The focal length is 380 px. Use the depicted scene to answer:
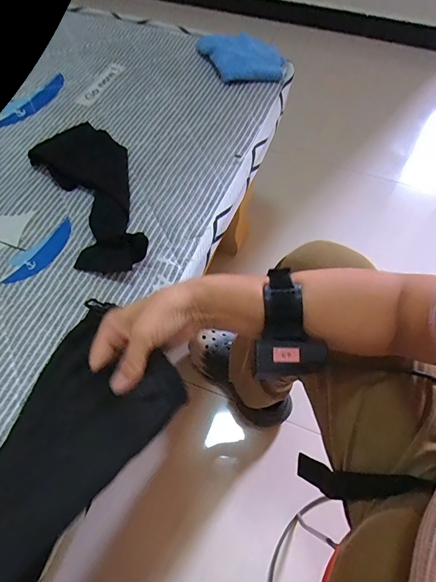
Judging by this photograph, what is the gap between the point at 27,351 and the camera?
43.5cm

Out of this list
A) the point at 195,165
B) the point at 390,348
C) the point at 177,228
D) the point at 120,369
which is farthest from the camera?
the point at 195,165

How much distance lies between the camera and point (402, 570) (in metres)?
0.302

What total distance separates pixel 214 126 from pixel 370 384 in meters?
0.457

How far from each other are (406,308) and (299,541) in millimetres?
585

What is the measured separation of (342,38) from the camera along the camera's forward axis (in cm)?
204.6

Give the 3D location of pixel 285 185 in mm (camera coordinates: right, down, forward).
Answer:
(299, -463, 1685)

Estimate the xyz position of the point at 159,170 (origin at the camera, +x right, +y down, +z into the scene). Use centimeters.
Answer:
(-8.7, -17.8, 56.7)

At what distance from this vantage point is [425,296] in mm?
347

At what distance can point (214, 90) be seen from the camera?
682 millimetres

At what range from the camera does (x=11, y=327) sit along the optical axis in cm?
45.0

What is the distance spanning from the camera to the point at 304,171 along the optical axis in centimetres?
154.6

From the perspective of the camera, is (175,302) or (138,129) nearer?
(175,302)

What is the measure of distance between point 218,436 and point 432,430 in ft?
4.033

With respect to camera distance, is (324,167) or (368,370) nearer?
(368,370)

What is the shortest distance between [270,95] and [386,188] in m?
0.818

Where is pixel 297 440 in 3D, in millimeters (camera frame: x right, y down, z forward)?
(170, 320, 819)

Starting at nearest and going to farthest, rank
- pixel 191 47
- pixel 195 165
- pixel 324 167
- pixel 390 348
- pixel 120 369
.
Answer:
pixel 120 369, pixel 390 348, pixel 195 165, pixel 191 47, pixel 324 167

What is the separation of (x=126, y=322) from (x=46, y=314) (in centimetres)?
16.6

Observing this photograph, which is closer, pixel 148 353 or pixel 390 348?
pixel 148 353

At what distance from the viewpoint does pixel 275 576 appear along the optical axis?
0.711 metres

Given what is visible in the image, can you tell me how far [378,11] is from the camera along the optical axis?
74.77 inches

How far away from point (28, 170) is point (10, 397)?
0.351 meters
